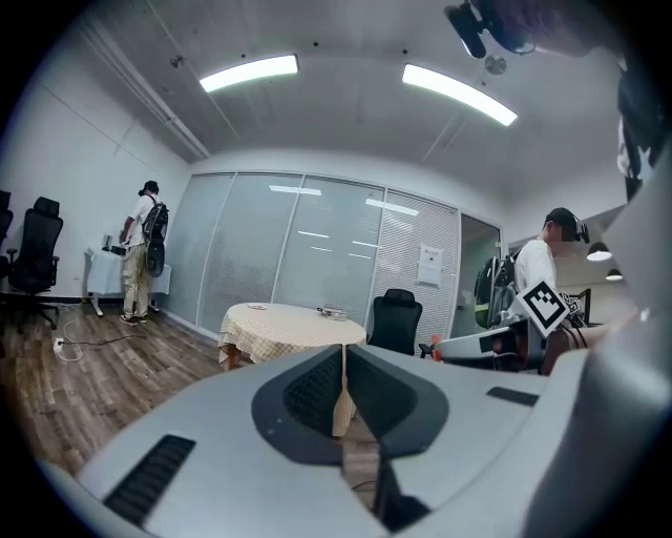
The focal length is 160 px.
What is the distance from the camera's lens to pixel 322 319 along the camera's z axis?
1.241m

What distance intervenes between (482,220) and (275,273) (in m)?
3.014

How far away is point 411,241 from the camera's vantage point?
182.8 cm

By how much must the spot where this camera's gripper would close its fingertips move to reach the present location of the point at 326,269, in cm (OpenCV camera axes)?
(-15.1, -3.8, 169.0)

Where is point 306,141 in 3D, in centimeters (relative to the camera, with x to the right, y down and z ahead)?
(-48.5, -189.3, 197.5)

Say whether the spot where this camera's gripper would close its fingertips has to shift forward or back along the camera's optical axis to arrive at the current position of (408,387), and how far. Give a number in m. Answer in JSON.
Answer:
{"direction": "back", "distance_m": 0.045}

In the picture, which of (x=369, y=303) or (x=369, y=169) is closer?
(x=369, y=303)

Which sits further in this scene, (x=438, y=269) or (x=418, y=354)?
(x=438, y=269)

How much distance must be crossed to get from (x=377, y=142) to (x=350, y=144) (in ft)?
1.357

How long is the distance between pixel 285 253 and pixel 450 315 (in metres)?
2.189

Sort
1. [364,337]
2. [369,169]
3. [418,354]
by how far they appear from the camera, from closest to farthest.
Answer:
[364,337] → [418,354] → [369,169]

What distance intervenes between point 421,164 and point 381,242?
1.416 meters

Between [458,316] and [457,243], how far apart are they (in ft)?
3.258

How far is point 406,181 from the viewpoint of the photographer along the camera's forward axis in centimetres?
191.6

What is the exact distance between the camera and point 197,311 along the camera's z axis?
5.637ft

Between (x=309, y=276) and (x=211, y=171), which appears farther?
(x=211, y=171)

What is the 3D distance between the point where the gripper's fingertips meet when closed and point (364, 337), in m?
0.960

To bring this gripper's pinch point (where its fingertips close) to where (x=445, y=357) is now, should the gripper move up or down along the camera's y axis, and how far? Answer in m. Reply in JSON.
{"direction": "down", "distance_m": 0.062}

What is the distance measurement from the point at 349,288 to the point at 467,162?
278.0 cm

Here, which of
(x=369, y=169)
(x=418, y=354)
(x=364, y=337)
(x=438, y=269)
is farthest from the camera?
(x=369, y=169)

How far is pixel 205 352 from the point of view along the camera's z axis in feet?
4.358

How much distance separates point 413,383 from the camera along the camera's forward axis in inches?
2.61

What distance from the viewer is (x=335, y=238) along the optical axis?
1840mm

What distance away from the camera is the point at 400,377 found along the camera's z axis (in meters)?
0.070

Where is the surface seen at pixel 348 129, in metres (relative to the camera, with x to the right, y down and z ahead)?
(0.144, -2.121, 1.976)

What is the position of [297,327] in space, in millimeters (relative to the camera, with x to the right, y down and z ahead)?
(-251, 363, 924)

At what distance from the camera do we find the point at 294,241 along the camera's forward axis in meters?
1.838
